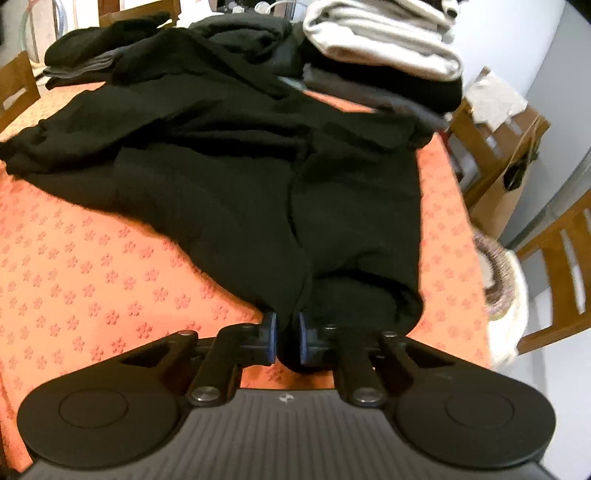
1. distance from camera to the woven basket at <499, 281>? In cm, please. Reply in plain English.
From the lens, the woven basket at <499, 281> is about 65.5 cm away.
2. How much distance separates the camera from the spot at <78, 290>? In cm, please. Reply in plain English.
In camera coordinates, the spot at <78, 290> has a depth of 16.0 cm.
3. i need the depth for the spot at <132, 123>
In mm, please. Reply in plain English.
In this image, the depth of the spot at <132, 123> is roughly 209 mm.
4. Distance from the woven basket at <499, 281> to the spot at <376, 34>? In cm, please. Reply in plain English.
As the crow flies, the spot at <376, 34> to the woven basket at <499, 281> is 75.2 cm.
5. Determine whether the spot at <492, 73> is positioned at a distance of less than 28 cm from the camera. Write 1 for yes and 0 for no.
0
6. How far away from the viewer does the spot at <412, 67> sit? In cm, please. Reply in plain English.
The camera sees the spot at <412, 67> at a depth of 30.8 cm.
